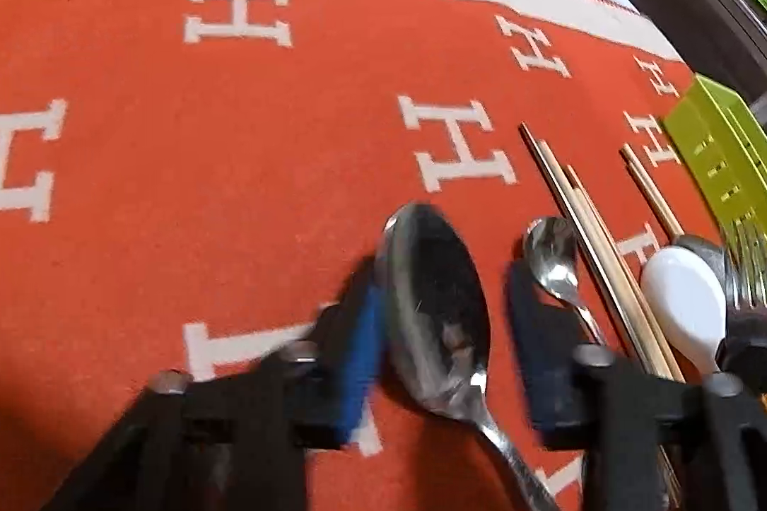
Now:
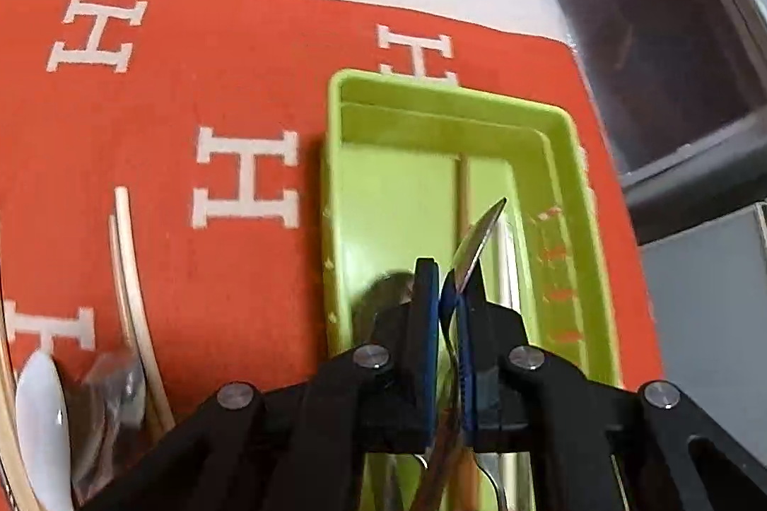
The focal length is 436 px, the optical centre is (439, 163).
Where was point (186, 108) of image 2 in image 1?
[601, 95]
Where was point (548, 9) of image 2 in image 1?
[664, 40]
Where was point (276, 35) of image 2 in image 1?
[602, 56]
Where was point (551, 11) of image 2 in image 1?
[665, 42]
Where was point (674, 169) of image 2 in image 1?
hidden
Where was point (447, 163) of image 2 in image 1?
hidden
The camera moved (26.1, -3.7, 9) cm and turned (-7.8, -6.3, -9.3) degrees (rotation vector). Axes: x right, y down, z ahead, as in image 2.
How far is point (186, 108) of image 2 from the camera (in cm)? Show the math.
In image 1: (601, 95)
Lens distortion: too large to triangulate
Depth by eye: about 16.9 cm
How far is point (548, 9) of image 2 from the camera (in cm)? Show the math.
In image 1: (664, 40)
Lens distortion: too large to triangulate
Depth by eye: about 32.0 cm
